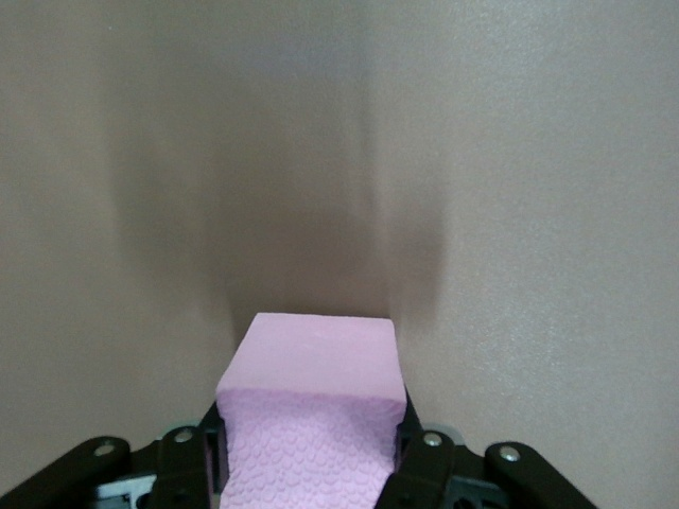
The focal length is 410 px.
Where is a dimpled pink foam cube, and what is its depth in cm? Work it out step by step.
Location: (312, 392)
Edge pixels: (220, 410), (404, 410)
Apparent size = 404 - 220 = 184 px
Actual size: about 5.8 cm
Distance from the camera = focal length * actual size / apparent size = 410 * 5.8 / 184 = 12.9 cm
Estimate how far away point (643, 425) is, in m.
0.172
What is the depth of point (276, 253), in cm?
18.3
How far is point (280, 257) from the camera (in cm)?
18.3
